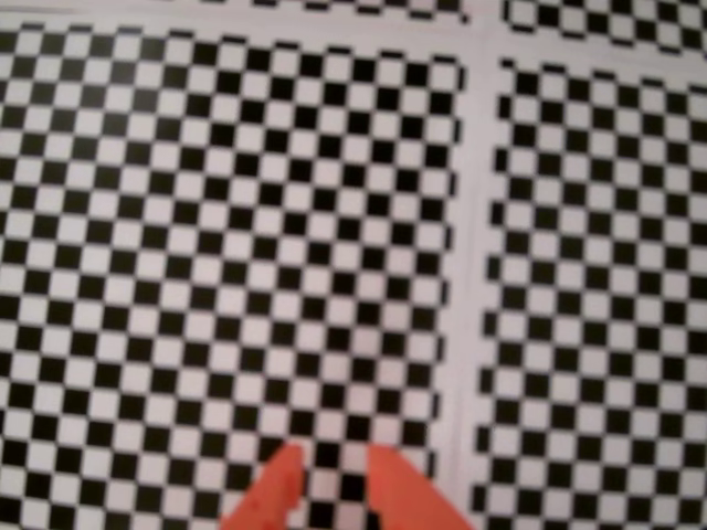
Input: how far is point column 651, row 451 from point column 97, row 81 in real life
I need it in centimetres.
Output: Roughly 15.5 centimetres.
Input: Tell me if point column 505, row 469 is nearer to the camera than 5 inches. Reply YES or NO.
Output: YES
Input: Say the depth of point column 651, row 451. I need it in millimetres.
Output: Its depth is about 87 millimetres.
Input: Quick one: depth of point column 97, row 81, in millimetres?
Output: The depth is 90 millimetres.
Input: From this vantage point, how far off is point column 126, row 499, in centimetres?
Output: Close to 8.4 centimetres.
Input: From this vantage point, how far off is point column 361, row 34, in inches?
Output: Around 3.6 inches.
